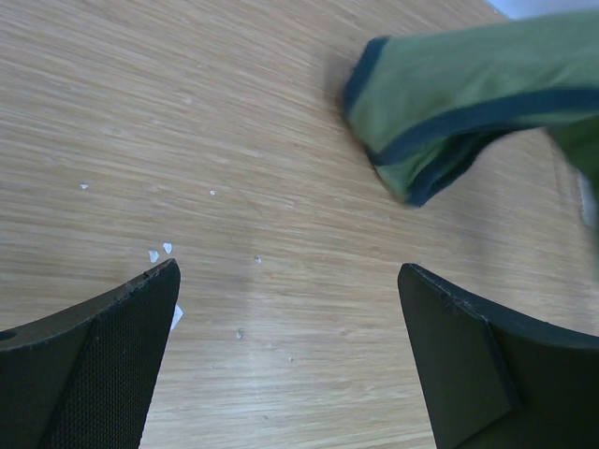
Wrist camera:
the green cloth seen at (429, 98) distance from fingertips (centimeters):
20.7
